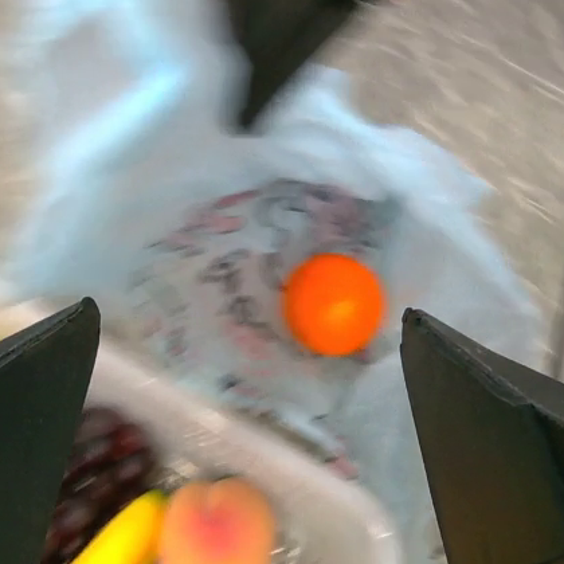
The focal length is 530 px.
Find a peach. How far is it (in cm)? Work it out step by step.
Location: (219, 531)
Opposite edges: (163, 526), (275, 526)
Size in the image = 275 - 163 = 112 px
Actual size: about 6.9 cm
Distance from the camera = focal length * actual size / size in the image = 530 * 6.9 / 112 = 32.7 cm
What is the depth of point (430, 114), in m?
0.510
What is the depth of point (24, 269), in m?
0.448
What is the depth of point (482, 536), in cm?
9.2
